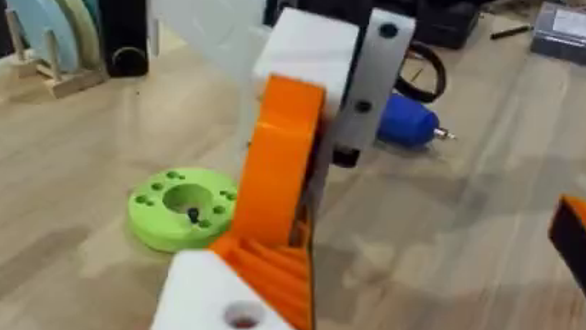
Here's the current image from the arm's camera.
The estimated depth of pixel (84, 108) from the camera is 558mm.
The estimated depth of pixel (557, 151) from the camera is 558mm.
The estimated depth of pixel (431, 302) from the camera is 370mm.
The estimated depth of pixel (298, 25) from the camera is 206mm.
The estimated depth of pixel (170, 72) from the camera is 640mm.
